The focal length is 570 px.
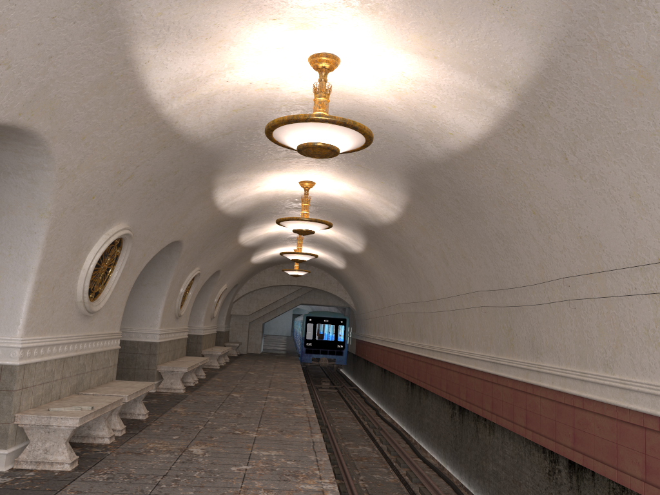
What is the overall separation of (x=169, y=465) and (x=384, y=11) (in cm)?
480

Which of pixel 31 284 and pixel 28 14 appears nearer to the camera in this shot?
pixel 28 14

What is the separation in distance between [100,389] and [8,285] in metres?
2.49

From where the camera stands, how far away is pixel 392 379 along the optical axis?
54.5 feet

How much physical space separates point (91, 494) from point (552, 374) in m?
4.84

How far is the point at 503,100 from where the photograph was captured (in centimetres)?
501

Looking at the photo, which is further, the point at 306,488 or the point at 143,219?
the point at 143,219

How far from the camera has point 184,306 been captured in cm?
1345

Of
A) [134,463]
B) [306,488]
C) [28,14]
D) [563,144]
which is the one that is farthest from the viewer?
[134,463]

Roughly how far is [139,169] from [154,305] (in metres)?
5.61

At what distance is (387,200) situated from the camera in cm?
973

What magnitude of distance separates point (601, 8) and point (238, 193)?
289 inches

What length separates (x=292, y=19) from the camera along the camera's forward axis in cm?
467

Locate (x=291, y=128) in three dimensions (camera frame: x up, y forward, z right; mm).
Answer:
(1041, 5003, -336)

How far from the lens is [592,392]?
561cm

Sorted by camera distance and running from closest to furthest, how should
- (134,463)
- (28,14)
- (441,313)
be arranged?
(28,14) < (134,463) < (441,313)

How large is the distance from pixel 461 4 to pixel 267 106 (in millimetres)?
2873

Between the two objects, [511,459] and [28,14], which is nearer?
[28,14]

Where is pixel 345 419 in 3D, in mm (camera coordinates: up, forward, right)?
(-4930, 16345, 452)

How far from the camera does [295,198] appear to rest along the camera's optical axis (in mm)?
11523

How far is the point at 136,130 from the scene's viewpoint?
18.4ft

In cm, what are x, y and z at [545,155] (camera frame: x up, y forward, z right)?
(84, 519, 196)

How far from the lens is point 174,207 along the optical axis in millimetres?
8522
